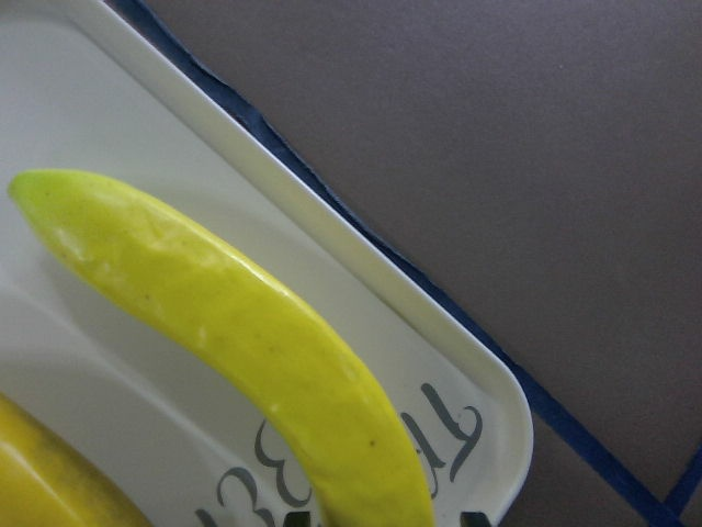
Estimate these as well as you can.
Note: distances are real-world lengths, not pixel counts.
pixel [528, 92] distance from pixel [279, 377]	6.6 inches
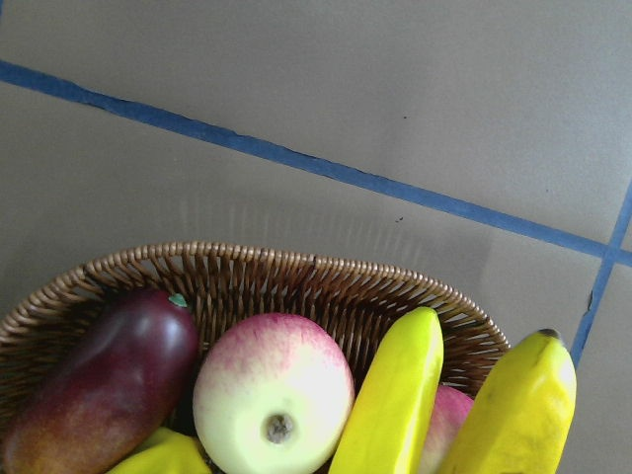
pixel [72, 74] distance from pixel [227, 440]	7.9 inches
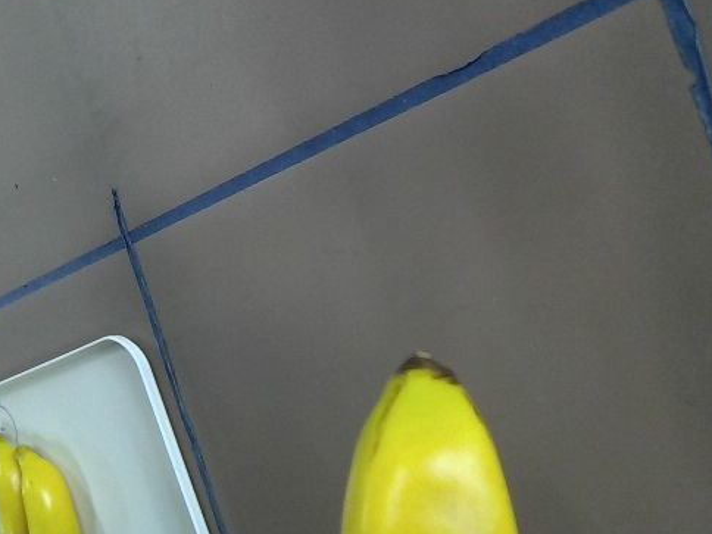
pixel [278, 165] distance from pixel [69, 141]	8.6 inches
